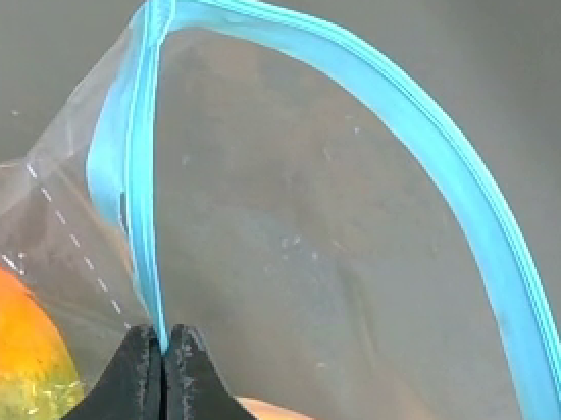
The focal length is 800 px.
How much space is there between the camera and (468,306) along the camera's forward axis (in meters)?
0.326

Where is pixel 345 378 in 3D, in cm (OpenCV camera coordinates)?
(2.4, 6.4, 30.5)

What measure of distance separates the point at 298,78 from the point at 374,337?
0.106m

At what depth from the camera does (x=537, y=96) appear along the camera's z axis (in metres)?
0.367

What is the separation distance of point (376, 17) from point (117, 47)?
0.376 ft

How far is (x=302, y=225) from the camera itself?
31.5 centimetres

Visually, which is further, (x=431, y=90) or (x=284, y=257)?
(x=431, y=90)

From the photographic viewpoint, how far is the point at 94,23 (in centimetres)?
30.8

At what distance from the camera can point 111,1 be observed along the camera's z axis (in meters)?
0.313

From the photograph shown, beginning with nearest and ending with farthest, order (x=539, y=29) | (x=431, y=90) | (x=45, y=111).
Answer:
(x=45, y=111) < (x=431, y=90) < (x=539, y=29)

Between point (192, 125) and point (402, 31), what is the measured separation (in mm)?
105

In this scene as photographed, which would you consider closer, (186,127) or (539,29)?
(186,127)

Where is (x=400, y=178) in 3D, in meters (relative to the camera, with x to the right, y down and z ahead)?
(0.047, -0.012, 0.329)

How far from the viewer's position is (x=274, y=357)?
0.298 m

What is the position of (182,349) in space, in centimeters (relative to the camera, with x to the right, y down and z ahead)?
(-1.6, 2.3, 12.8)

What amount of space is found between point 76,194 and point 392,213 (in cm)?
12.5

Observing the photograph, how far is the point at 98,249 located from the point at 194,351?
164 mm

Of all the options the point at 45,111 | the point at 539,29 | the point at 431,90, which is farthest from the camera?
the point at 539,29

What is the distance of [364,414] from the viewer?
0.304 metres

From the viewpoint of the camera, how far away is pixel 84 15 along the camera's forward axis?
0.307m

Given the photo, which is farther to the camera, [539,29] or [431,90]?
[539,29]

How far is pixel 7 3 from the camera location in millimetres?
298

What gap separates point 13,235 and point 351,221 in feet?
0.429
